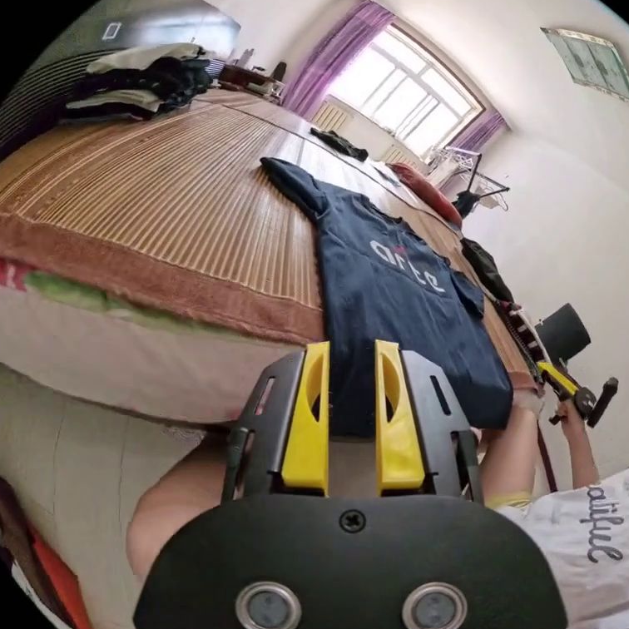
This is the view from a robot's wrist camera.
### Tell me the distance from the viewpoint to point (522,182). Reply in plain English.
The estimated depth of point (522,182) from the camera is 251.0cm.

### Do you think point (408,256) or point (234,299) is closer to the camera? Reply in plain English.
For point (408,256) versus point (234,299), closer to the camera is point (234,299).

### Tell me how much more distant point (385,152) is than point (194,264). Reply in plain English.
Point (385,152) is farther from the camera than point (194,264) by 336.4cm.

